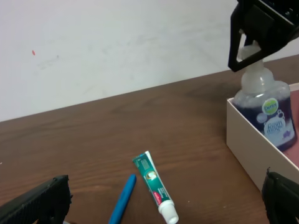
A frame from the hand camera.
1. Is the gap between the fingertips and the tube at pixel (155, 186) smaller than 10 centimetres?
no
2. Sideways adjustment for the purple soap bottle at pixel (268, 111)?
right by 14 centimetres
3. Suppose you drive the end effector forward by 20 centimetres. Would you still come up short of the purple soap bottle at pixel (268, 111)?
no
